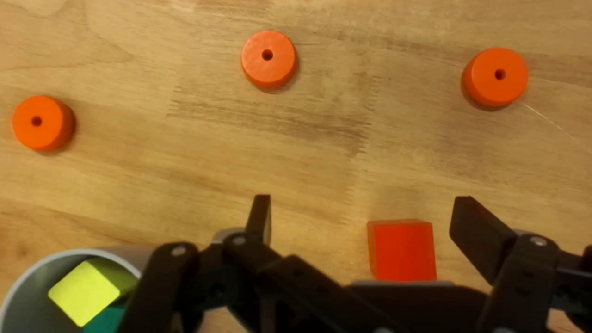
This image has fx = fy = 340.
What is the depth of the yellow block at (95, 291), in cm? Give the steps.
Real span ≈ 2.7 cm
Opposite edges: (76, 267), (107, 306)
Apparent span = √((107 − 76)² + (306 − 267)²) = 50 px
Depth = focal length × real span / apparent span = 340 × 2.7 / 50 = 18.4 cm
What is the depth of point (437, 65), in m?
0.225
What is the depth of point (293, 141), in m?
0.226
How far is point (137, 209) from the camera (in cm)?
22.7
